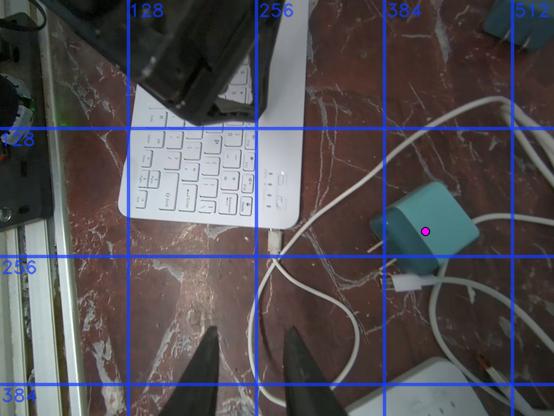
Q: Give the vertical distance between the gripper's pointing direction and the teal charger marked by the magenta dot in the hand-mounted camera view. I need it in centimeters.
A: up 1.0 cm
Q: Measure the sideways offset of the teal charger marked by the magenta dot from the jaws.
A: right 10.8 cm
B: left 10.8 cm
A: A: right 10.8 cm
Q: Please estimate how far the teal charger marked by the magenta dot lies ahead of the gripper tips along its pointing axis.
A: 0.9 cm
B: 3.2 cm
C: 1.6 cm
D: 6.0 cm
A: D: 6.0 cm
